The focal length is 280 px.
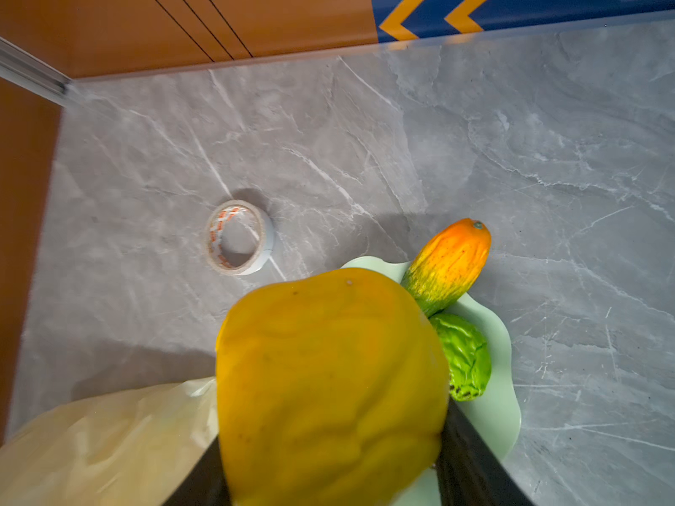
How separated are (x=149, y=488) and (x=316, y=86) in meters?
0.470

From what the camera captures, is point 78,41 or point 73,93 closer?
point 78,41

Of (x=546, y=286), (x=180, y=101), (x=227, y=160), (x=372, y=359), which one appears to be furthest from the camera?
(x=180, y=101)

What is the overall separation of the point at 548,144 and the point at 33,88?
0.841 meters

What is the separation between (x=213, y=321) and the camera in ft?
1.331

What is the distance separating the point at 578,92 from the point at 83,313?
29.12 inches

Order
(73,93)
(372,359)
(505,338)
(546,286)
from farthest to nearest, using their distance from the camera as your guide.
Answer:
(73,93)
(546,286)
(505,338)
(372,359)

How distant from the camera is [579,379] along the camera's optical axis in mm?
274

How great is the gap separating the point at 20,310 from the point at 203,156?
45.0 centimetres

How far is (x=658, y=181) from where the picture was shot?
10.54 inches

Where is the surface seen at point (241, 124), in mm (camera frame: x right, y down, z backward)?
(-140, -178, -424)

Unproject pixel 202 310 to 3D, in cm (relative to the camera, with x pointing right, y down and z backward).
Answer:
(-18.7, 7.5, -41.3)

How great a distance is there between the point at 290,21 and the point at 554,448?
0.563 m

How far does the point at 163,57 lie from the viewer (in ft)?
1.566

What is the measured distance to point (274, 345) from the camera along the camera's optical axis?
0.239 feet

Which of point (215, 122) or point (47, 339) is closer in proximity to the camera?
point (215, 122)

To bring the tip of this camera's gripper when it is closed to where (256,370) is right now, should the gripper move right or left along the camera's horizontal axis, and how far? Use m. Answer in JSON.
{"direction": "left", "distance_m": 0.024}

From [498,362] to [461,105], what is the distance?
0.274m

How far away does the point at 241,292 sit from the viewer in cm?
39.7

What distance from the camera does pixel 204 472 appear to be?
65mm

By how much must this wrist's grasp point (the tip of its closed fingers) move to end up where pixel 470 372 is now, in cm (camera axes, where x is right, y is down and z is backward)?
(10.3, 4.2, -12.9)

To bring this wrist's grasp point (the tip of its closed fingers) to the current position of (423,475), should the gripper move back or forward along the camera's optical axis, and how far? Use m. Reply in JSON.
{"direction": "back", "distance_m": 0.019}

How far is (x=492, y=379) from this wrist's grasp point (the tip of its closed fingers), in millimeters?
204

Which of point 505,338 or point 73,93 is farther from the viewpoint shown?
point 73,93

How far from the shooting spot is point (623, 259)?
0.890 ft

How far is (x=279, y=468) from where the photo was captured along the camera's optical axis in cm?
6.4

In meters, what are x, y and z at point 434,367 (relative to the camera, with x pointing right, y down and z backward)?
(0.028, 0.031, -0.081)
